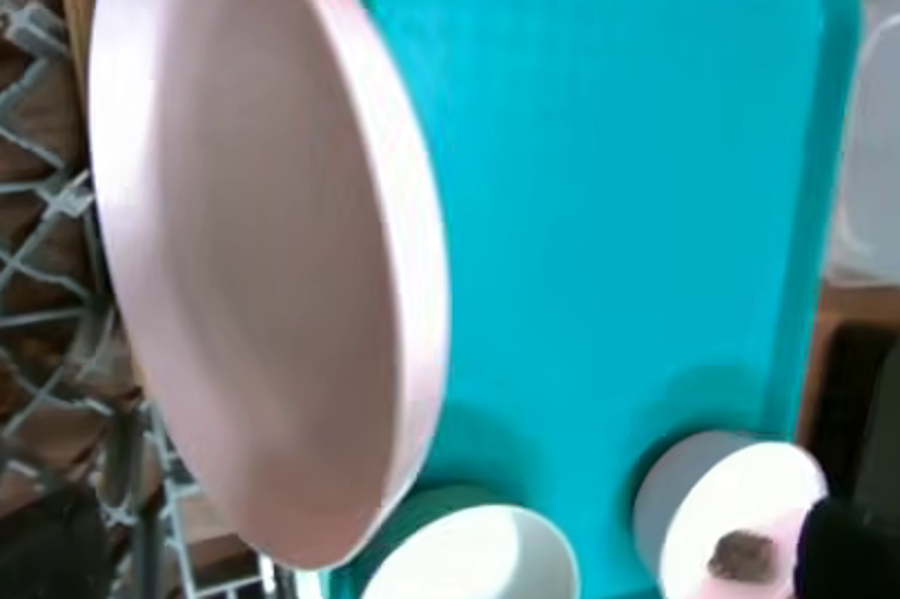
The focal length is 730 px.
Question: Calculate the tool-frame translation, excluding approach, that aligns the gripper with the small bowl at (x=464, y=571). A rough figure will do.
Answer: right 1 centimetre, down 26 centimetres

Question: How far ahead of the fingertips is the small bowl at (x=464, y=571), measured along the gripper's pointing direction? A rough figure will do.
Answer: 22 centimetres

